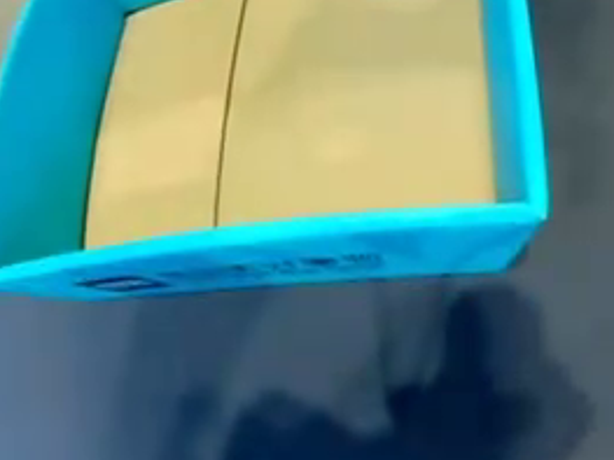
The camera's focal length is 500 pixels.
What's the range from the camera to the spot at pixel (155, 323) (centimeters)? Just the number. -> 39.1
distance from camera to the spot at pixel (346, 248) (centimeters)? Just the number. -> 24.2
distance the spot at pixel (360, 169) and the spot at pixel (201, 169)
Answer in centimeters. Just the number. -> 13.3
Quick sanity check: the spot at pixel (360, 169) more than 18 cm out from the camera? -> yep
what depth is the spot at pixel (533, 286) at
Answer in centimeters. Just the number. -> 31.0
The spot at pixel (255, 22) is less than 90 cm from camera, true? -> yep
